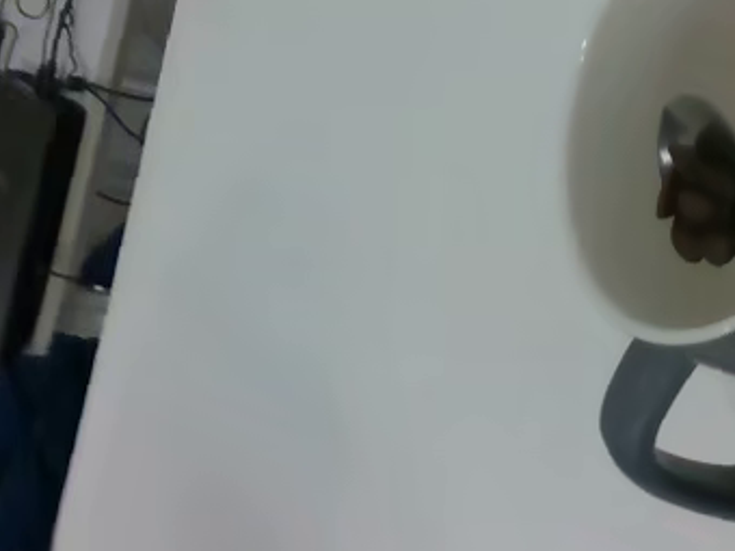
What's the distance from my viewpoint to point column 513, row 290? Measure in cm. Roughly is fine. 40 cm or so.
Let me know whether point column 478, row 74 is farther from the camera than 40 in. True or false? false
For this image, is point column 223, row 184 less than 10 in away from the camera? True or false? false
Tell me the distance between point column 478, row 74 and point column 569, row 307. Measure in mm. Somewhere around 103 mm.
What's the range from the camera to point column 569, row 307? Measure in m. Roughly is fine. 0.37 m or so.
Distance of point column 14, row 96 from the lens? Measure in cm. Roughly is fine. Close to 136 cm.
